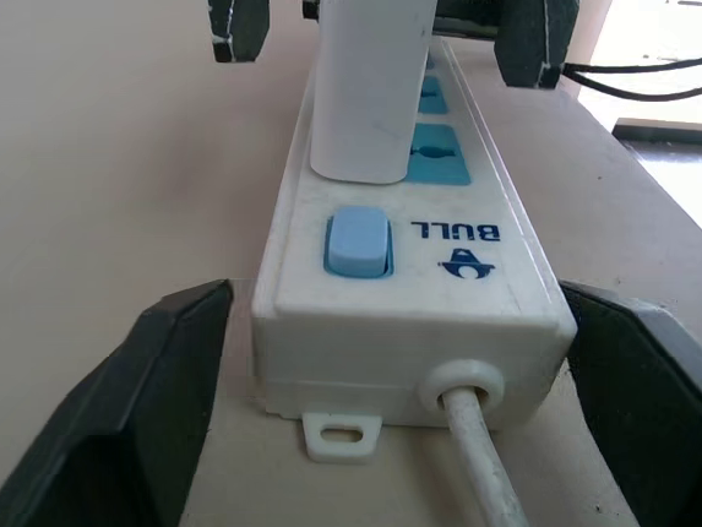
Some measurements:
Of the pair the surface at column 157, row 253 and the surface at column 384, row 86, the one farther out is the surface at column 157, row 253.
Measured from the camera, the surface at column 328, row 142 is one hundred twelve millimetres away.
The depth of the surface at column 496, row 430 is one hundred eight millimetres.
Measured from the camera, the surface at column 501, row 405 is ninety-six millimetres away.
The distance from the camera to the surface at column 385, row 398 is ninety-six millimetres.
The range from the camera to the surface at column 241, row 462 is one hundred millimetres.
